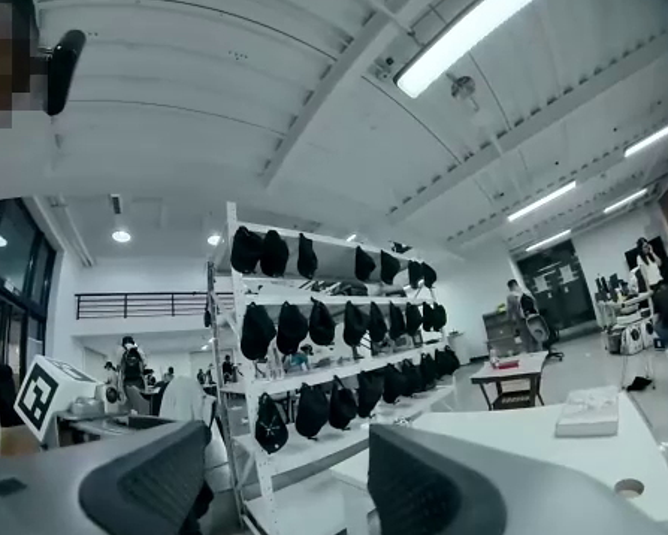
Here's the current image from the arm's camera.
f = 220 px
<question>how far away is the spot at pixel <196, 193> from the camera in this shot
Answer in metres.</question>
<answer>About 1.97m.</answer>
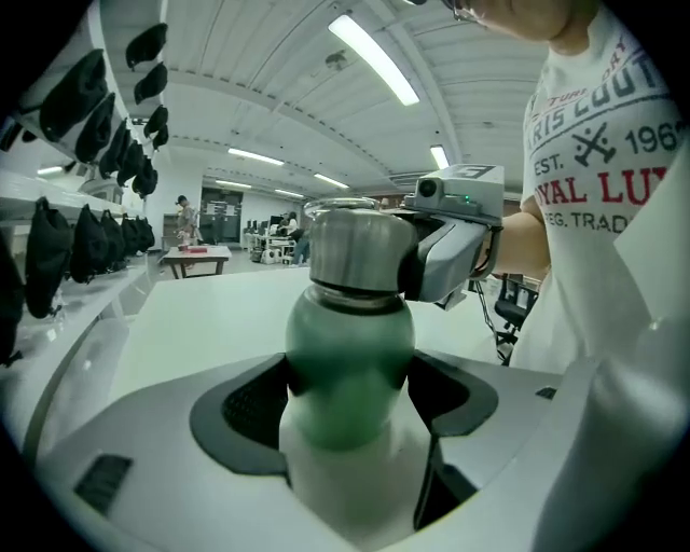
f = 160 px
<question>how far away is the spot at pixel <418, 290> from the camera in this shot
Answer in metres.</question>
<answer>About 0.06m.</answer>
